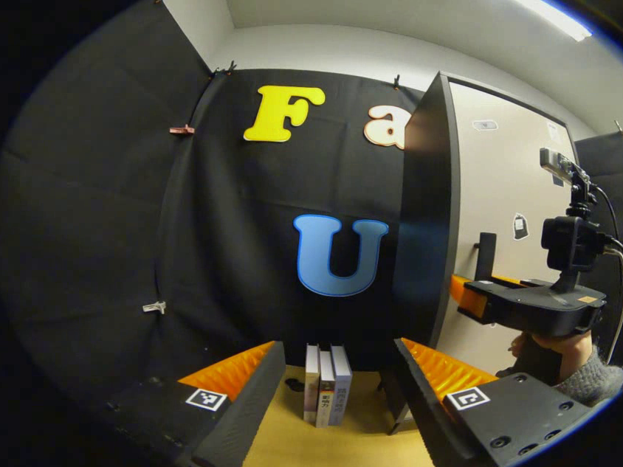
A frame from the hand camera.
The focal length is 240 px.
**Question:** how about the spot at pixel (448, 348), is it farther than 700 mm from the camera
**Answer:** no

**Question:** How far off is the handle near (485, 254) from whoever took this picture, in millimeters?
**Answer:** Somewhere near 275 mm.

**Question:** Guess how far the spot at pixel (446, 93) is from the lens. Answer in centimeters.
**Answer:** Its depth is about 31.4 cm.

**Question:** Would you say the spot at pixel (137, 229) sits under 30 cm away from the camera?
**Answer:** no

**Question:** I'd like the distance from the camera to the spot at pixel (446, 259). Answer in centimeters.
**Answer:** The depth is 31.4 cm.

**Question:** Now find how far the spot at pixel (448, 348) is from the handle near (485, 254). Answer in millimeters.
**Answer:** roughly 194 mm

